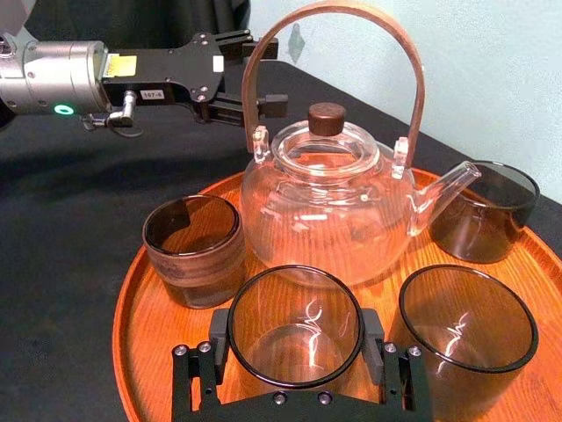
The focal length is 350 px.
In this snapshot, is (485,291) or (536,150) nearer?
(485,291)

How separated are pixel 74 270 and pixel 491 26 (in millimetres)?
480

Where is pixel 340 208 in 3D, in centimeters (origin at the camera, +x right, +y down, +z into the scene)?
(3.9, -0.5, 23.3)

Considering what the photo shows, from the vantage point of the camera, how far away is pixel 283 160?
0.248 meters

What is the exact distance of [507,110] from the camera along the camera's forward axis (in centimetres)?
37.6

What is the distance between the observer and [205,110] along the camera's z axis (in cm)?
28.2

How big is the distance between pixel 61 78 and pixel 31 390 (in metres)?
0.225

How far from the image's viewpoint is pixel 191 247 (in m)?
0.294

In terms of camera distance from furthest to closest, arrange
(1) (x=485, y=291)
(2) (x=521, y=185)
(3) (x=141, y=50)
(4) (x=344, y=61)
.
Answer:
(4) (x=344, y=61)
(3) (x=141, y=50)
(2) (x=521, y=185)
(1) (x=485, y=291)

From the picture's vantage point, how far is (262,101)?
0.931 ft

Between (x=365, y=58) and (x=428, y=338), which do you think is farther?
(x=365, y=58)

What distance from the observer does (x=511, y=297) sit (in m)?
0.186

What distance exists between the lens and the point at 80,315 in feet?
0.874

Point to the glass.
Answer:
[293, 336]

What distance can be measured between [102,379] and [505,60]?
466 mm

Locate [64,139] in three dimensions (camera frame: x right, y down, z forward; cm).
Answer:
(-33.1, -11.7, 52.0)

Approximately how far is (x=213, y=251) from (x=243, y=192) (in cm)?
6.5

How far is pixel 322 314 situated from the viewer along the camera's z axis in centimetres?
19.8
